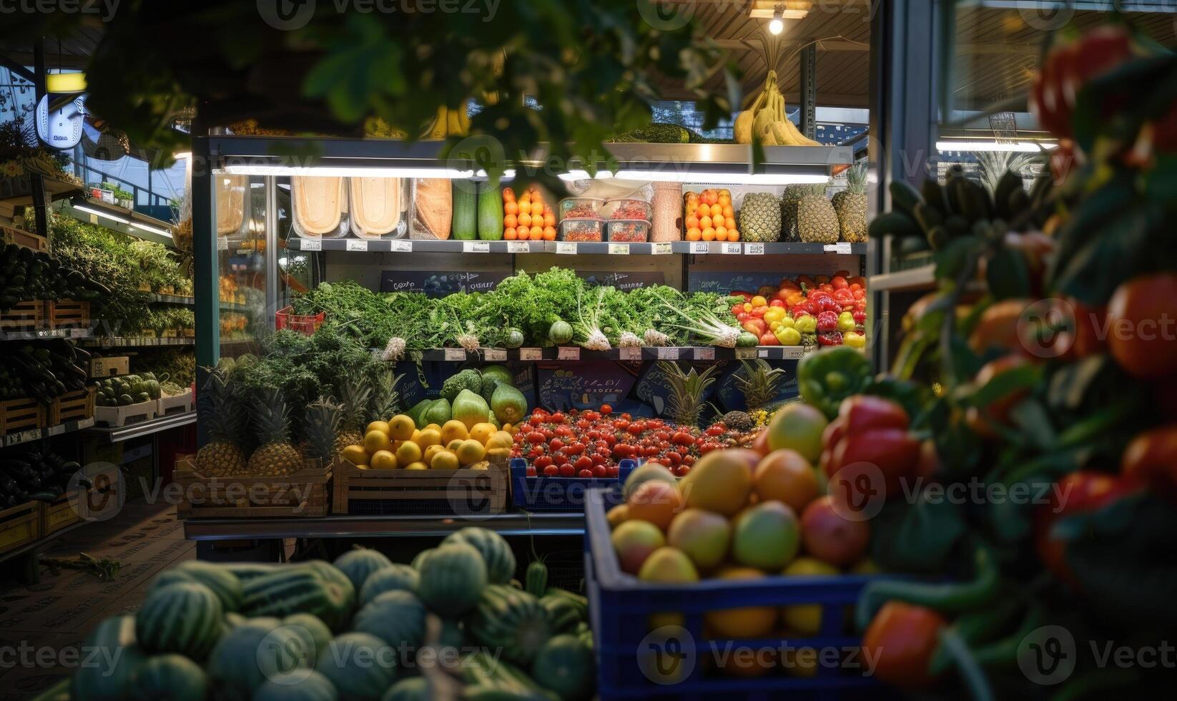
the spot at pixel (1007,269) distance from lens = 99 centimetres.
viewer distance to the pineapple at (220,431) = 249 centimetres.
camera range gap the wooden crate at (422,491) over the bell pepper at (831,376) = 117 centimetres.
